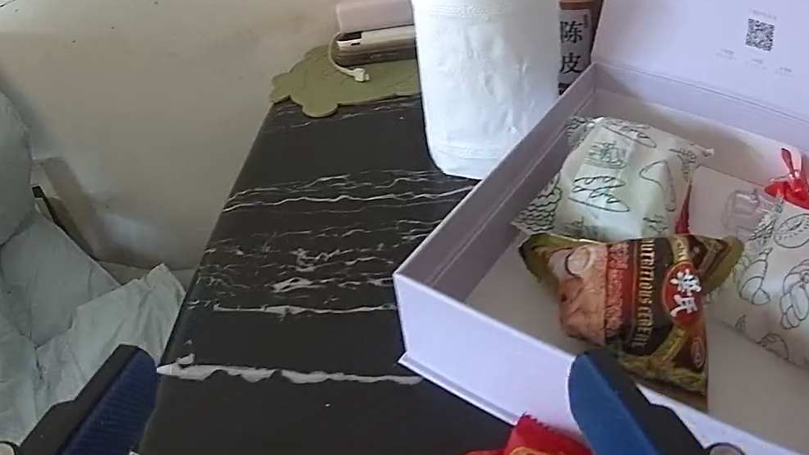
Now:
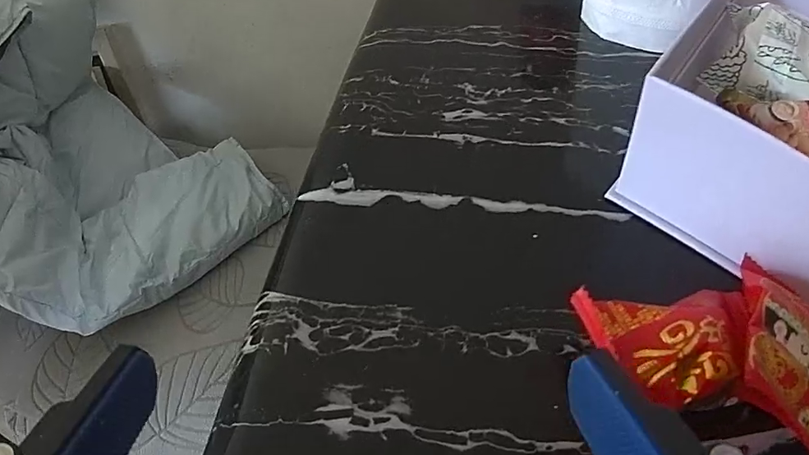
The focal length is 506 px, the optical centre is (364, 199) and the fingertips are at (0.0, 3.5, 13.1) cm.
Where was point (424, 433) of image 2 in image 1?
out of view
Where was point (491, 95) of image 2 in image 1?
[320, 260]
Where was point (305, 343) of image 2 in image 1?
out of view
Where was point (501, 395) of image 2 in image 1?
out of view
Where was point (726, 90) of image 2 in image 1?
[536, 235]
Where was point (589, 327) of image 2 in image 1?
out of view
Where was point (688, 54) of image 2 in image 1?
[486, 211]
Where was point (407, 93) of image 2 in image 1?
[248, 264]
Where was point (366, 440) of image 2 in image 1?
out of view
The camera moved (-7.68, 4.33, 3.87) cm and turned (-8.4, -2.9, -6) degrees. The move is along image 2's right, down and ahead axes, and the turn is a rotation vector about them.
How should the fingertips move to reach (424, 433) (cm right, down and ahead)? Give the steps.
In image 1: out of view, so can't triangulate
Depth by eye ≈ 13.6 cm
Right of the camera ≈ 1.7 cm
Down from the camera ≈ 6.8 cm
From the fingertips = (right, down, depth) − fingertips = (1.7, 6.8, 13.6) − (0.0, 3.5, 13.1) = (1.7, 3.3, 0.5) cm
Between the fingers? no
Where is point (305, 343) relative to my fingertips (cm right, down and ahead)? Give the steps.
In image 1: out of view, so can't triangulate
Depth by eye ≈ 16.2 cm
Right of the camera ≈ -2.0 cm
Down from the camera ≈ 4.8 cm
From the fingertips = (right, down, depth) − fingertips = (-2.0, 4.8, 16.2) − (0.0, 3.5, 13.1) = (-2.0, 1.3, 3.1) cm
Between the fingers? no
